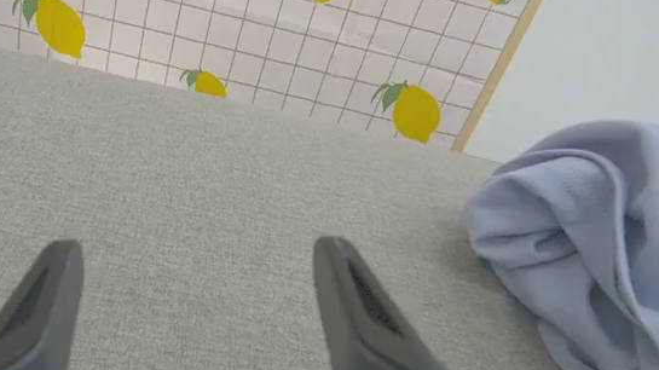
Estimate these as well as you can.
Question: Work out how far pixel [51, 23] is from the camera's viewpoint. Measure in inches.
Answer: The camera is 34.3 in from pixel [51, 23].

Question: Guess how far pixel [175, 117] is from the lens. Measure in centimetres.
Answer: 39.0 cm, roughly.

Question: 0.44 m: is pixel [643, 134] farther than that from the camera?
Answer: No

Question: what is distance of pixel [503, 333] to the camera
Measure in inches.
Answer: It's 11.8 in away.

